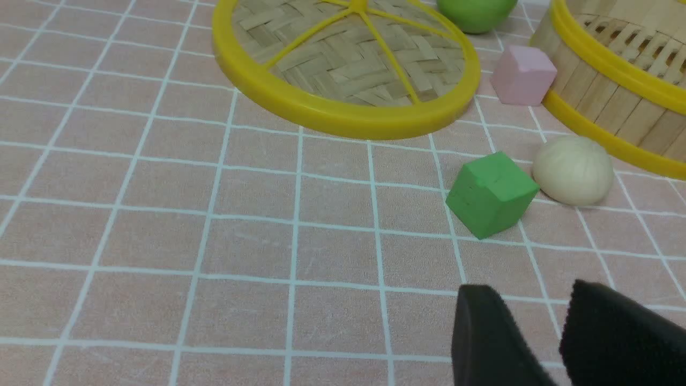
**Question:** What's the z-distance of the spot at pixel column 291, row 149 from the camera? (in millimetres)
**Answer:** I'd estimate 313 millimetres.

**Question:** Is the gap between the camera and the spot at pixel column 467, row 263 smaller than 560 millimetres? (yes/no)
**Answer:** yes

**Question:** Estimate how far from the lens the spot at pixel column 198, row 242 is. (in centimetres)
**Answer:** The depth is 24.8 centimetres.

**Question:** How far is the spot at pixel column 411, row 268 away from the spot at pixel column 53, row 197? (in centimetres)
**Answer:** Estimated: 19.0 centimetres.

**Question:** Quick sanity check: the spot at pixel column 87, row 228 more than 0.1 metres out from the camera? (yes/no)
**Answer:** yes

